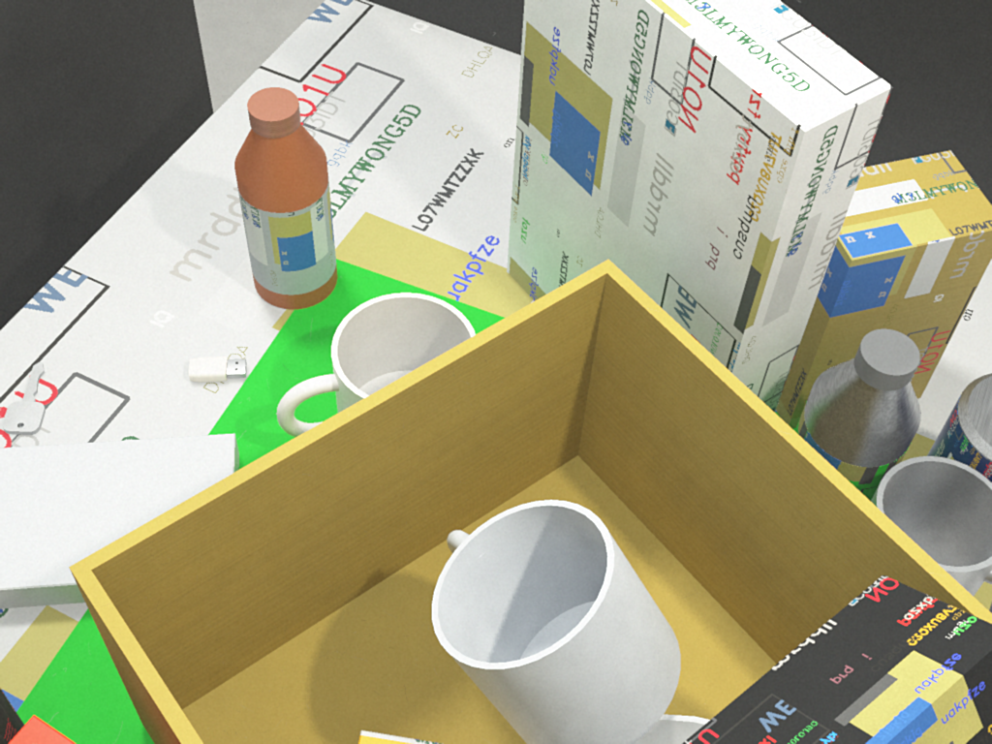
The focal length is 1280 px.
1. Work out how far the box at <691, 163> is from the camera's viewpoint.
The depth is 63.8 centimetres.
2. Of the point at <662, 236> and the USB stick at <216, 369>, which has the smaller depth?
It looks like the point at <662, 236> is nearer.
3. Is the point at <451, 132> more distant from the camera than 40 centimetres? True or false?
True.
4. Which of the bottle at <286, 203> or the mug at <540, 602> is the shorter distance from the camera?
the mug
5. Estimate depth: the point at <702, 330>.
Close to 69.9 centimetres.
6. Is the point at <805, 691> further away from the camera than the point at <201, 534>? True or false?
False.
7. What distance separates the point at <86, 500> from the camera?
The camera is 72.7 centimetres from the point at <86, 500>.
